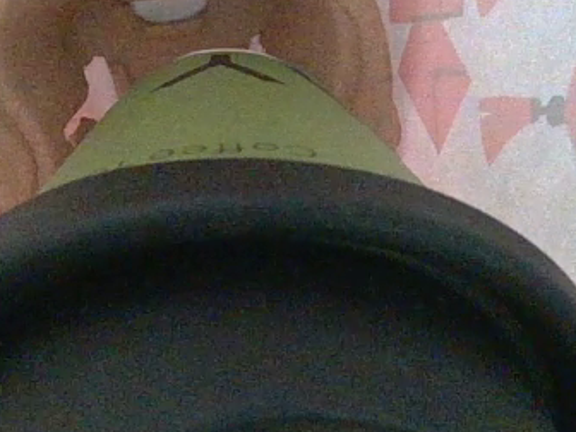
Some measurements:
Out of the surface at (247, 112) and the surface at (348, 252), which is closer in? the surface at (348, 252)
Camera-wise, the takeout coffee located at (208, 132) or the surface at (230, 203), which is closer? the surface at (230, 203)
Which lies at a shorter distance from the camera: the surface at (261, 388) or the surface at (252, 146)? the surface at (261, 388)
In the actual world, the takeout coffee located at (208, 132) is how far from the surface at (230, 203)? I need it in mm. 27 mm
Q: distance between the surface at (261, 388) and the surface at (318, 244)? I need it in mm. 16 mm
Quick one: depth of the surface at (443, 266)? I need it in mm. 65 mm
Checking: how far is the surface at (318, 244) from my camera right now? I need it in mm. 63 mm
